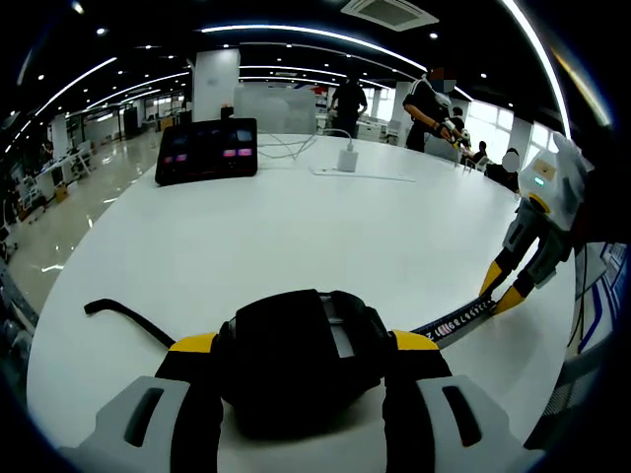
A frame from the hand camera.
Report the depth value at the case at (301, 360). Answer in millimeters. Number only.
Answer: 66
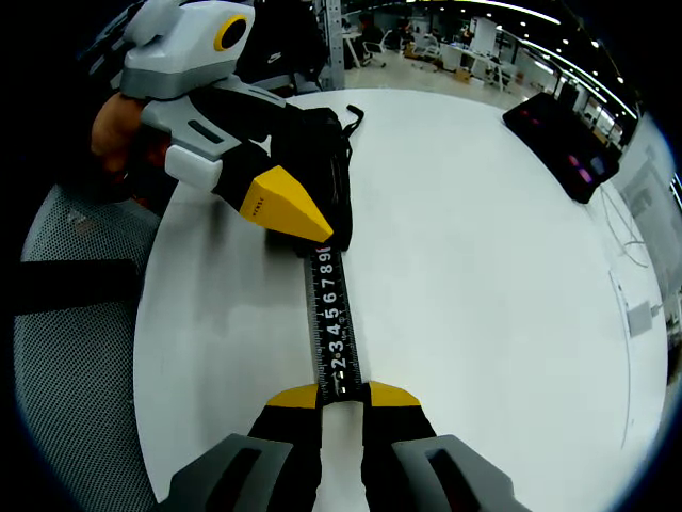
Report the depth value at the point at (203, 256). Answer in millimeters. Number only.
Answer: 176
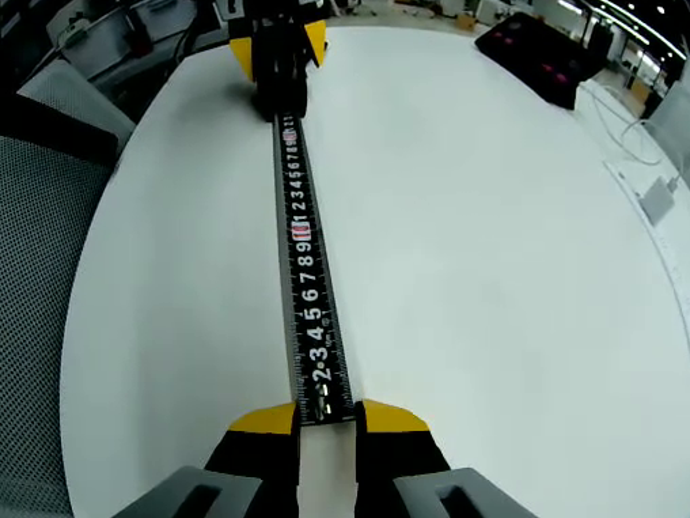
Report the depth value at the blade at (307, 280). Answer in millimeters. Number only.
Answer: 151
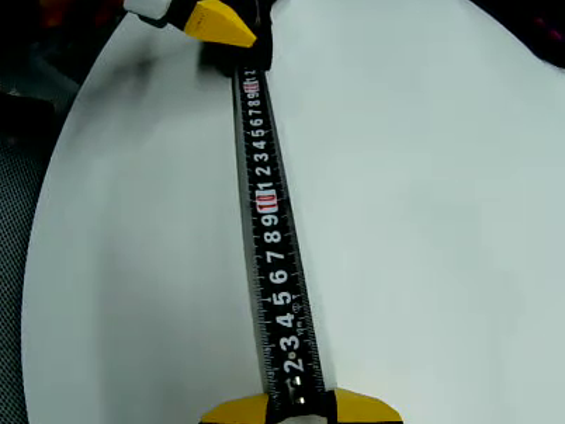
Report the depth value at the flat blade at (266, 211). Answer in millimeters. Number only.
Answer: 136
